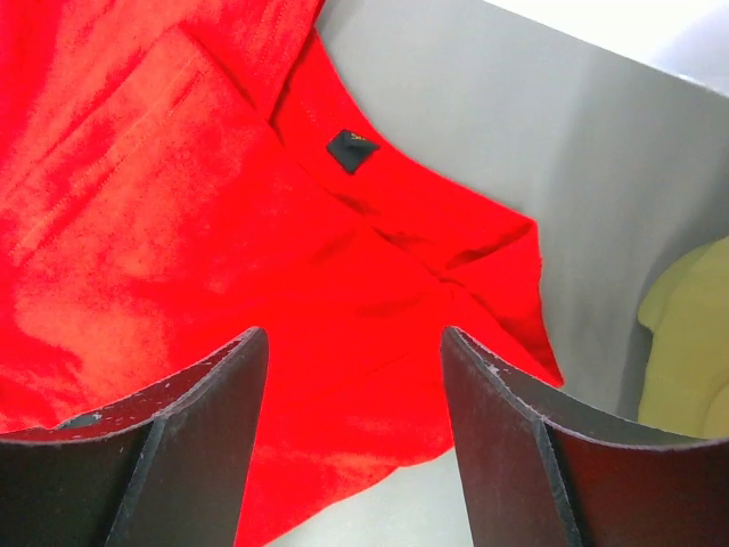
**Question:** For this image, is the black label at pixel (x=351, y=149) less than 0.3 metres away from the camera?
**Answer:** Yep

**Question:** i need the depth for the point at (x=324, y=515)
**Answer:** Roughly 20.5 centimetres from the viewpoint.

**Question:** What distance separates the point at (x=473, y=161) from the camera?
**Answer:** It's about 20.0 centimetres away.

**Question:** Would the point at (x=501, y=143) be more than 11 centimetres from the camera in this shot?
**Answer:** Yep

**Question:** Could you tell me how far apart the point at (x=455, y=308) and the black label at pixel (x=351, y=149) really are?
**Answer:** The distance is about 8.4 centimetres.

